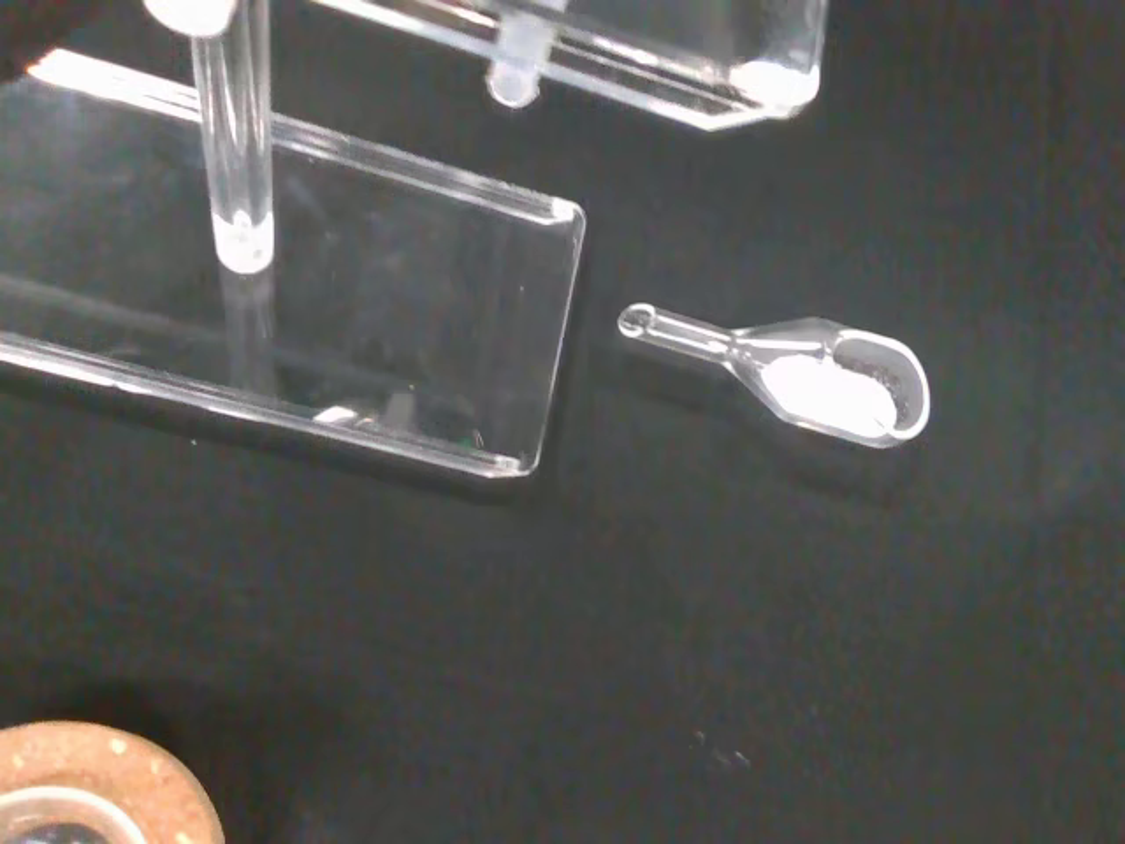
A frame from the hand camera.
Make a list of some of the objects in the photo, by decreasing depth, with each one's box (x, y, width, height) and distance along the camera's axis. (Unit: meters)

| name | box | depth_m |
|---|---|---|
| clear scoop with powder | [619, 304, 311, 144] | 0.353 |
| clear plastic tray | [0, 51, 584, 427] | 0.331 |
| round cork ring | [0, 721, 223, 123] | 0.254 |
| glass test tube | [192, 0, 82, 274] | 0.226 |
| clear plastic tray | [311, 0, 517, 130] | 0.160 |

